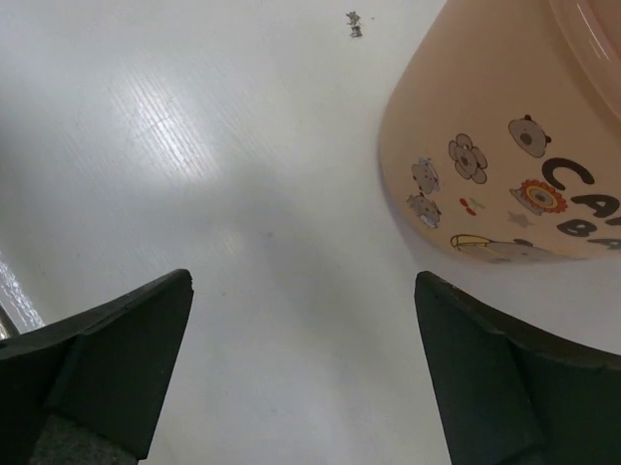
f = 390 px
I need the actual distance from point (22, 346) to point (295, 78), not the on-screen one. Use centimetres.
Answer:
Approximately 33.4 cm.
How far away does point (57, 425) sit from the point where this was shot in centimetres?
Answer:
7.5 cm or so.
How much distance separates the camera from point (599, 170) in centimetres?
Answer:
That's 15.8 cm.
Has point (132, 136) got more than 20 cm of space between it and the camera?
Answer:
Yes
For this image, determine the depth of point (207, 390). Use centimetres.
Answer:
About 30.3 cm from the camera.
